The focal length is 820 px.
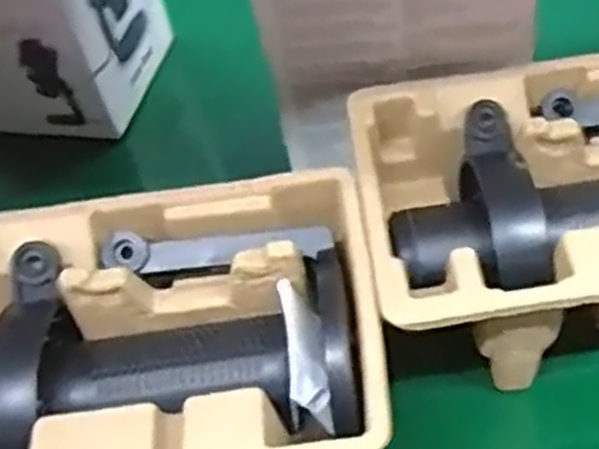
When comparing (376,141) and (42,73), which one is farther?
(42,73)

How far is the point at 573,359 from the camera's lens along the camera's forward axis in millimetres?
446

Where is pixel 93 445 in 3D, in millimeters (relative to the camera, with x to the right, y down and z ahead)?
(-81, 86, 344)

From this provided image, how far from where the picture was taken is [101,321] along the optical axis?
406 millimetres

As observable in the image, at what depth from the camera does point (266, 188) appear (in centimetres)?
40.6

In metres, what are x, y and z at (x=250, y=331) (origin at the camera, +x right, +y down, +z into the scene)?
(-0.022, 0.049, 0.398)

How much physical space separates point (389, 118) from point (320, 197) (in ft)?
0.208

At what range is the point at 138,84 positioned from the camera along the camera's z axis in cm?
60.5

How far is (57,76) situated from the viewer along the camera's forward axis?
1.812 ft

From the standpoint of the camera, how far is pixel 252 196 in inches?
16.05

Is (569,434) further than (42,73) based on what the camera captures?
No

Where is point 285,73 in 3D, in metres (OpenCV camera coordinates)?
(-0.008, -0.086, 0.461)

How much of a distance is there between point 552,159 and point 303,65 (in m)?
0.146

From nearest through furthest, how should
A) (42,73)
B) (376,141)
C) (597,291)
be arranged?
1. (597,291)
2. (376,141)
3. (42,73)

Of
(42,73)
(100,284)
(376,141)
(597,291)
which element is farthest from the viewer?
(42,73)

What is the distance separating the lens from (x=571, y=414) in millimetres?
435

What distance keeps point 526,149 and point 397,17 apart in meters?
0.095

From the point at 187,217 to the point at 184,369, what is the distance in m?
0.075

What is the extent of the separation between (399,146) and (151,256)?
5.75 inches

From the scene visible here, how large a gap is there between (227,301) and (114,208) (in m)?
0.074

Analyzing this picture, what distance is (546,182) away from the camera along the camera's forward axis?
1.383 feet

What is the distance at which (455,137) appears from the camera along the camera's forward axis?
0.433m
